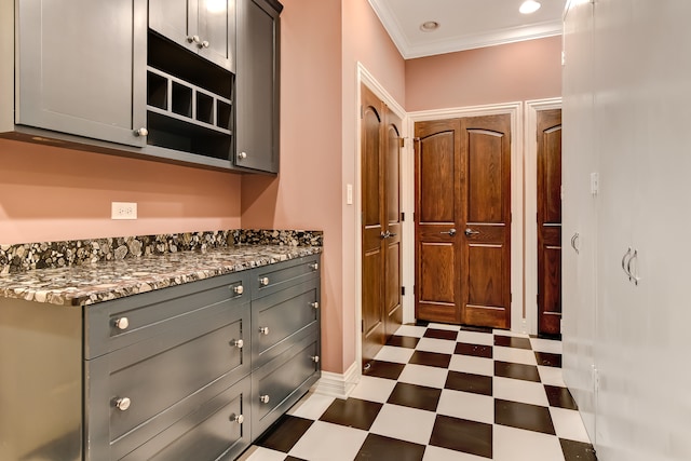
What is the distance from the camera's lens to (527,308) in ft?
11.8

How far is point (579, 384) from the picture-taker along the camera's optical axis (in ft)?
6.84

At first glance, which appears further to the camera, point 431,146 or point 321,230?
point 431,146

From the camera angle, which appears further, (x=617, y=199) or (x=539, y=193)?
(x=539, y=193)

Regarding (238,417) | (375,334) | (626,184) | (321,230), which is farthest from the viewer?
(375,334)

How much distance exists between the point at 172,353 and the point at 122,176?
1008 mm

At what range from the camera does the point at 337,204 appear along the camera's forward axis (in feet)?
7.83

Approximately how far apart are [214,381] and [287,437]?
2.05 ft

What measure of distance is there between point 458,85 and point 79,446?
12.6 feet

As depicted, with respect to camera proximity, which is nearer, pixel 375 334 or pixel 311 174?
pixel 311 174

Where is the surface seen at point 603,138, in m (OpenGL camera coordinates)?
(1.06, 0.38, -1.60)

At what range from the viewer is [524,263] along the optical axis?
11.8 ft

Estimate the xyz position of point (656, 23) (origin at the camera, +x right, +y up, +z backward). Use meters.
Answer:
(0.85, 0.57, -1.07)

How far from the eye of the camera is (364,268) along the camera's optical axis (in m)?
2.79

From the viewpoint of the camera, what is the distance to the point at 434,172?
3.87m

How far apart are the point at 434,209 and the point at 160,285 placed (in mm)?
3023

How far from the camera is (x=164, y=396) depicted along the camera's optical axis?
1.32 m

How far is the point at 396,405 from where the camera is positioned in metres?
2.26

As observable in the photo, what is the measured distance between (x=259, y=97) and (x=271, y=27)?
0.49 metres

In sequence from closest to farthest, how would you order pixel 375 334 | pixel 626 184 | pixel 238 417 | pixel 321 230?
pixel 626 184, pixel 238 417, pixel 321 230, pixel 375 334

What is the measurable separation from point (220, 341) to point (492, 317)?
9.57 ft

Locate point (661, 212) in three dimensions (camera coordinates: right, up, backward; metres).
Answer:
(0.85, 0.05, -1.04)

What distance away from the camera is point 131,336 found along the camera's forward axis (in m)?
1.19
